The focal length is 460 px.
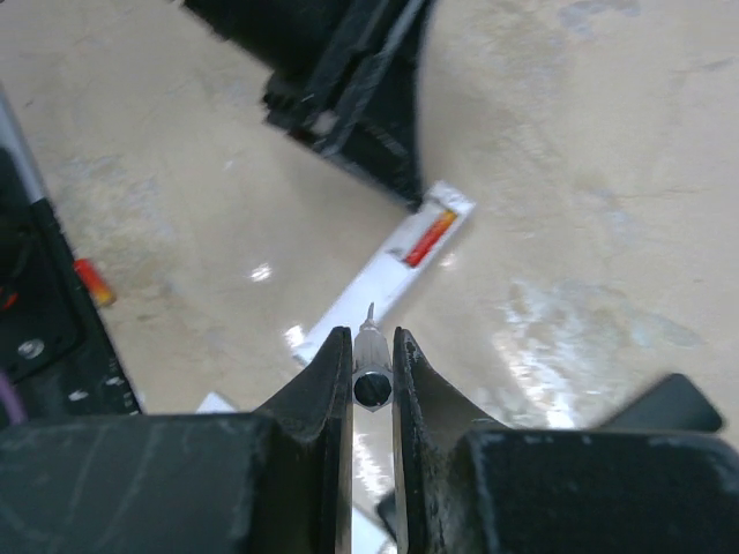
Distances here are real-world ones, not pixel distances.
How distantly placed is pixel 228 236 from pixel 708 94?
349 millimetres

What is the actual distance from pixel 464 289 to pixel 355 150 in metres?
0.123

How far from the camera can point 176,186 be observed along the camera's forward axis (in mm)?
353

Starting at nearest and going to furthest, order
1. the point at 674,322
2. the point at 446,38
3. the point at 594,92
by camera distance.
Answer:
the point at 674,322 < the point at 594,92 < the point at 446,38

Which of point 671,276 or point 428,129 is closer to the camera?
point 671,276

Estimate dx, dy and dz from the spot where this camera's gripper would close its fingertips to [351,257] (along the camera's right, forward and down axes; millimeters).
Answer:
(-18, 170, -36)

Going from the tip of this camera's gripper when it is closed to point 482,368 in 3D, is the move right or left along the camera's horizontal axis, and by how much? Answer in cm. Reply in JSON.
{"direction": "right", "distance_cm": 6.8}

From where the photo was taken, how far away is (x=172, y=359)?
0.325 metres

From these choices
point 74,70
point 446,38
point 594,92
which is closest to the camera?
point 594,92

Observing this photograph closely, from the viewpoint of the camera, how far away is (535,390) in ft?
0.929

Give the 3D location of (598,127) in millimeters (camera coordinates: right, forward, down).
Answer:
(152, 310, -108)

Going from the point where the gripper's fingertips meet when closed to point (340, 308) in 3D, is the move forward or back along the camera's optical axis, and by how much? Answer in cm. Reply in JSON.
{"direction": "forward", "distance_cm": 14.0}

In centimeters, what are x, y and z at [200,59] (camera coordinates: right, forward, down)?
(-14.8, 37.4, -18.7)

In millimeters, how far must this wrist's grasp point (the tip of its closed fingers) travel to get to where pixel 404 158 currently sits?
133

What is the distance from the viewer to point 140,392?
0.324 m

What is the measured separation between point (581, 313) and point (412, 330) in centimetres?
10.8

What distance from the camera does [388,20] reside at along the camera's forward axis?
204 mm

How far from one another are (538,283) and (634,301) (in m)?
0.059

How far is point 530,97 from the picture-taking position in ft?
1.058

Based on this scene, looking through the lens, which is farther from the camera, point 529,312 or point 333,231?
point 333,231

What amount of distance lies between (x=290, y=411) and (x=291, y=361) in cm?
23.7

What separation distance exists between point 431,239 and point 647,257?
0.139 metres

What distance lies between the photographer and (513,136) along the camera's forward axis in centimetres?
31.9

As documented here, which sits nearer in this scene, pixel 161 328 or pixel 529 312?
pixel 529 312

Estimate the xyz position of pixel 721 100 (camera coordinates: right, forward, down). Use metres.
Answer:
(0.230, 0.301, -0.123)

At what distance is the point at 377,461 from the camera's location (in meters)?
0.289

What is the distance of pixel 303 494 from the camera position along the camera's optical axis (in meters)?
0.053
